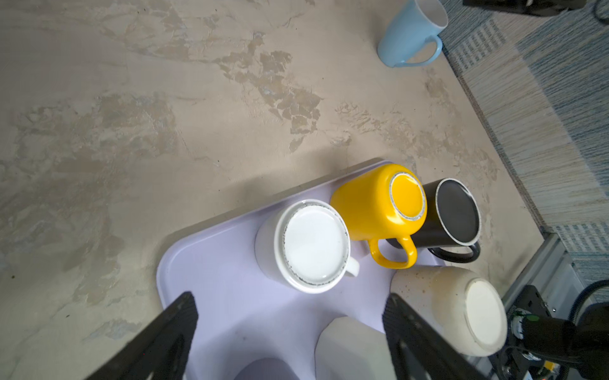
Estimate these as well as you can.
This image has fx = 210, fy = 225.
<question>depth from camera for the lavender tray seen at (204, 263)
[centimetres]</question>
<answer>23.4</answer>
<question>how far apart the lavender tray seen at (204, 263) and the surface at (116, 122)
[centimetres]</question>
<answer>18.1</answer>
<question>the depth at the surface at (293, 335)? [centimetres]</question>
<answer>24.8</answer>
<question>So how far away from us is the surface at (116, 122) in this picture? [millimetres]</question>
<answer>244</answer>
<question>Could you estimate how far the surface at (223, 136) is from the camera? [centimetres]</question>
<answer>28.5</answer>
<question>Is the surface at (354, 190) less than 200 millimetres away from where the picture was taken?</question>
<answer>nope</answer>
